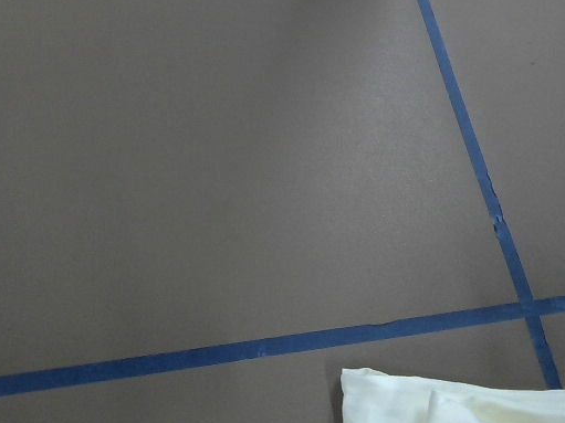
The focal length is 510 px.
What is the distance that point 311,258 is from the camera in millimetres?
309

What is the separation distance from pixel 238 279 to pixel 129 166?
3.94 inches

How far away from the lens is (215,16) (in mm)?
381

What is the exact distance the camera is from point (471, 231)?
328mm

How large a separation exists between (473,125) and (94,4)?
0.284 m

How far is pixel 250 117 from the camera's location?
13.67 inches

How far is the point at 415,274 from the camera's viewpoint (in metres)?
0.311

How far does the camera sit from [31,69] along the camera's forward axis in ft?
1.142

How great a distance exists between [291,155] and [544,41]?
23.6 cm

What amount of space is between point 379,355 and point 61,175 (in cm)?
21.8

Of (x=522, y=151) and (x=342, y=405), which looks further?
(x=522, y=151)

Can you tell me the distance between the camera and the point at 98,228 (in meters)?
0.307

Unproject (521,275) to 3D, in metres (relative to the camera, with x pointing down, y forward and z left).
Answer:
(0.041, 0.318, -0.151)

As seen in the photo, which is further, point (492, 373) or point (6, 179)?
point (6, 179)

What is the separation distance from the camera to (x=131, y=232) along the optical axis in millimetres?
307

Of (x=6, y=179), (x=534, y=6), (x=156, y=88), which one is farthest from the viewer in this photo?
(x=534, y=6)

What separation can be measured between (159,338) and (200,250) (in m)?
0.055

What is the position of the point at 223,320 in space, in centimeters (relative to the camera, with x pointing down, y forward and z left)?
(6.1, 29.0, 3.3)

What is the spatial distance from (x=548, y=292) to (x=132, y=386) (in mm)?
253

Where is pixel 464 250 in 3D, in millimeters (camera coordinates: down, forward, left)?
(25, 322, -116)

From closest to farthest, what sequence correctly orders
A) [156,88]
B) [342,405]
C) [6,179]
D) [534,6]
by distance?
1. [342,405]
2. [6,179]
3. [156,88]
4. [534,6]

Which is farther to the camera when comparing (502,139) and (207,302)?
(502,139)

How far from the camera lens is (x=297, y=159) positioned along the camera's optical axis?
1.105ft
